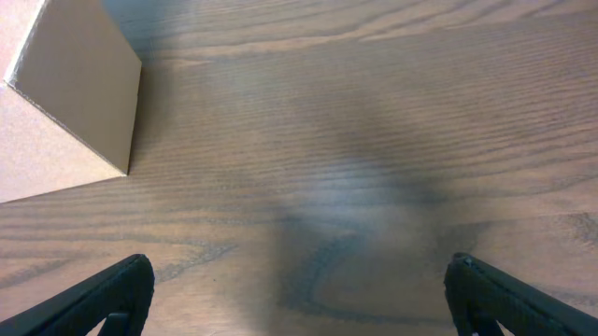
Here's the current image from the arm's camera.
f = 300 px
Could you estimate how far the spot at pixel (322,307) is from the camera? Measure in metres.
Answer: 0.171 m.
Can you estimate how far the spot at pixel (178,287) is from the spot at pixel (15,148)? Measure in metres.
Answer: 0.134 m.
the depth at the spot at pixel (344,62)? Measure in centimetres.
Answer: 26.8 cm.
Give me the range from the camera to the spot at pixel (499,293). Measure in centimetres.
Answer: 7.1 cm.
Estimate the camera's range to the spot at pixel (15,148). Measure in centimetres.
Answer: 18.7 cm.
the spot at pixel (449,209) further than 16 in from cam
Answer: No.
